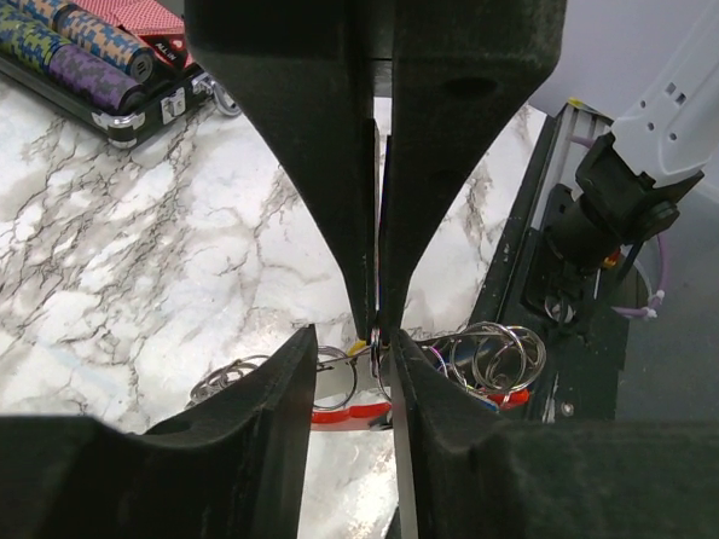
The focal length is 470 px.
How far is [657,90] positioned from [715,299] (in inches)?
12.69

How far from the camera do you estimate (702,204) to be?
25.06 inches

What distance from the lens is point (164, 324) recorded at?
33.7 centimetres

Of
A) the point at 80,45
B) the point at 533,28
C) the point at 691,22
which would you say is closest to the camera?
the point at 533,28

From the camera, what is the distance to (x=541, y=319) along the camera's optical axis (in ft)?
1.447

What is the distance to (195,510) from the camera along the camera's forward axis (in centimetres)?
5.6

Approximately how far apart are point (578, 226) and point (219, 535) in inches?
18.11

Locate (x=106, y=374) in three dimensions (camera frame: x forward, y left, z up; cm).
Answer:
(30.8, 16.4, -6.8)

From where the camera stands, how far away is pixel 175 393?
12.32 inches

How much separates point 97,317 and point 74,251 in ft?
0.188

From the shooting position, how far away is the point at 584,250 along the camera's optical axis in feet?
1.509

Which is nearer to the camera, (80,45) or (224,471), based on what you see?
(224,471)

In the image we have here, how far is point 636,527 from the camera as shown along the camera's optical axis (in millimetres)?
28

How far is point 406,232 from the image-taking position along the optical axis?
114 mm

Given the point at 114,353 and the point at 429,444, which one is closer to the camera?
the point at 429,444

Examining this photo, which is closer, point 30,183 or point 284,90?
point 284,90

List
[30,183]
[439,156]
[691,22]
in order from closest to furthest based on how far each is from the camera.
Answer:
[439,156] → [30,183] → [691,22]

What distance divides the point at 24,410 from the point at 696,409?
54.2 centimetres

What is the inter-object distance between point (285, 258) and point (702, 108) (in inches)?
12.68

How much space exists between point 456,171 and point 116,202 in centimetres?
36.0

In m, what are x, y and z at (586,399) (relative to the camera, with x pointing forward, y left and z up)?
(0.401, -0.197, -0.113)

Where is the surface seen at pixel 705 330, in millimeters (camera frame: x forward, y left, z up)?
(495, -375, -66)

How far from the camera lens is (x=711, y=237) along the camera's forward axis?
599 millimetres
